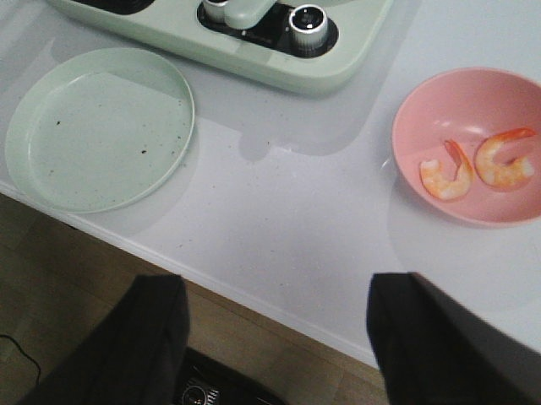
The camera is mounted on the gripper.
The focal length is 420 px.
how about the pink bowl at (473,101), is it farther than 80 centimeters from the camera
Answer in JSON.
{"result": false}
Straight-line distance, the pink bowl at (473,101) to the spot at (171,318) in centimetres? Answer in JSON.
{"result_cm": 33.5}
Work out whether the spot at (171,318) or the spot at (32,159) is the more distant one. Answer in JSON.
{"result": "spot at (32,159)"}
